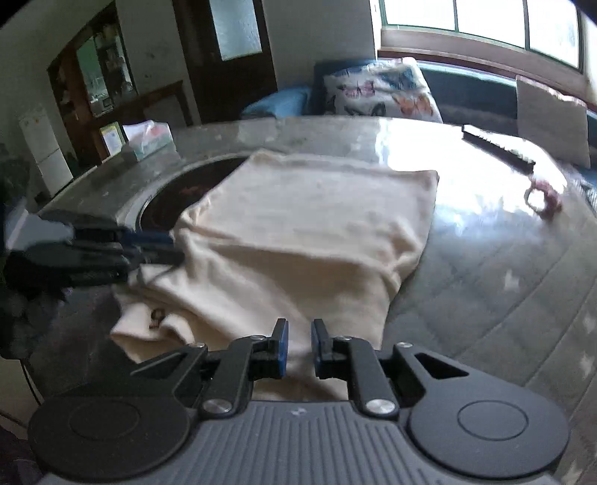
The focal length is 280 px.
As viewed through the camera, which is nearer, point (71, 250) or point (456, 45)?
point (71, 250)

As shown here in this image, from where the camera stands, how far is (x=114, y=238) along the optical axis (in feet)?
0.745

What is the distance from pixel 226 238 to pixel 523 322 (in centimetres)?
29.0

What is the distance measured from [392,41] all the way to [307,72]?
894 millimetres

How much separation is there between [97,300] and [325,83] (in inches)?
67.52

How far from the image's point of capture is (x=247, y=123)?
0.637m

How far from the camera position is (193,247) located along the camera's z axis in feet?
0.841

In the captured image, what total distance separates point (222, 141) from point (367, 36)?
164.6cm

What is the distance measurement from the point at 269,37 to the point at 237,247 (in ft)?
7.070

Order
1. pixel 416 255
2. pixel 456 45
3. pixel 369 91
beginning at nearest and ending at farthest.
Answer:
pixel 416 255
pixel 369 91
pixel 456 45

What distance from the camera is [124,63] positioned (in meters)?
2.150

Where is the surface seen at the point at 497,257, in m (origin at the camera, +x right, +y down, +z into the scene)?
(0.195, -0.002, 0.220)

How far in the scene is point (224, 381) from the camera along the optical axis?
68 millimetres

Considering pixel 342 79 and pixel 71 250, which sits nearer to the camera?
pixel 71 250

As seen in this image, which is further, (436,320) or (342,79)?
(342,79)

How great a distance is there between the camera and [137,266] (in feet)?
0.662

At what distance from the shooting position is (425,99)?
49.66 inches

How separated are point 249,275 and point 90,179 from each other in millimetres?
726

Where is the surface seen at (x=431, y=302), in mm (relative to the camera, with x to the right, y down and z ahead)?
(106, 34, 202)

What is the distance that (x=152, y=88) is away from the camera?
217.6 cm

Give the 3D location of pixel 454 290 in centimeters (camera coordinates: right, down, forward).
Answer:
(13.1, 2.6, 20.5)

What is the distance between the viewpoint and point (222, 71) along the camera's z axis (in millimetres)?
2089

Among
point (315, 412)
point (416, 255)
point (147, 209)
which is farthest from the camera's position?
point (147, 209)
